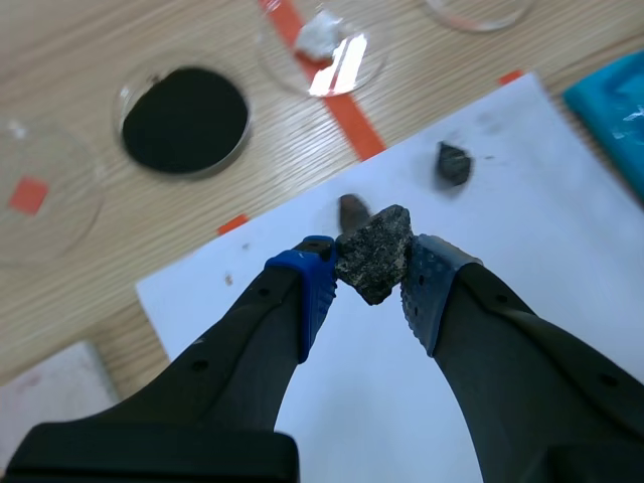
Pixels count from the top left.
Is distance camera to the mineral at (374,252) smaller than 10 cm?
no
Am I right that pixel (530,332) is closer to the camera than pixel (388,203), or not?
yes
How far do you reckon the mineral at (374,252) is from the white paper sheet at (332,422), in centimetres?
14.2
